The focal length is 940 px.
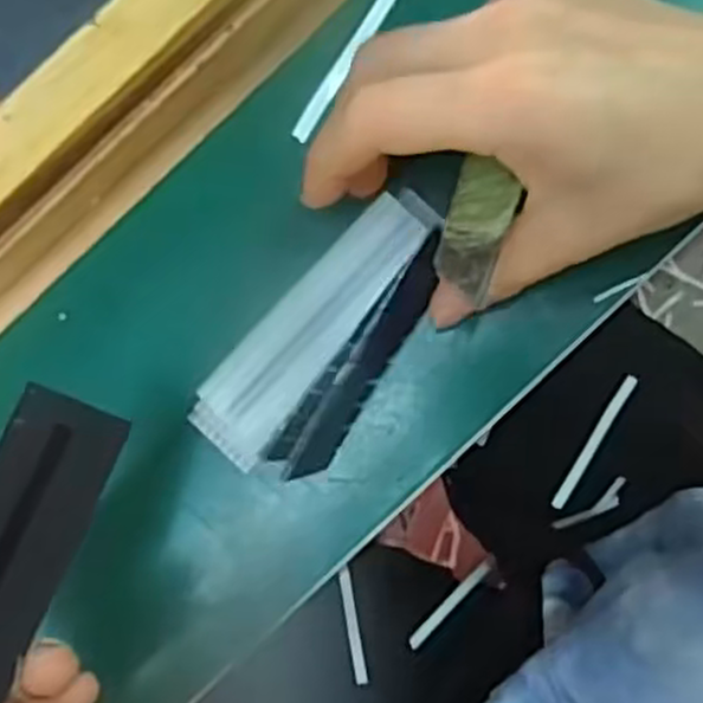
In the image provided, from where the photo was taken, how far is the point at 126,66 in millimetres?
253

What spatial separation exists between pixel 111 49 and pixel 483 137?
0.10 m

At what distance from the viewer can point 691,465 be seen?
1.785 ft

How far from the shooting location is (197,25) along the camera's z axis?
256 mm

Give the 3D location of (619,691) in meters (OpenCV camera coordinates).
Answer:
(0.079, 0.100, 0.274)

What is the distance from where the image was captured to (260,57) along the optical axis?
0.30 metres

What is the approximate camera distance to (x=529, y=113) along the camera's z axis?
0.23m

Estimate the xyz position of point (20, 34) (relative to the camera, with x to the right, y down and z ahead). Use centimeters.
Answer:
(-9.2, -8.9, 27.0)

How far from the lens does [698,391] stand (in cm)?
54.0

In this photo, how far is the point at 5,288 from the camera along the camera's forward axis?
0.29m

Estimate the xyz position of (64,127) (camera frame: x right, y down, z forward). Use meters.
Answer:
(-0.076, -0.060, 0.255)

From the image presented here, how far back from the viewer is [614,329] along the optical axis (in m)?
0.57

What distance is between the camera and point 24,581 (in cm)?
24.7
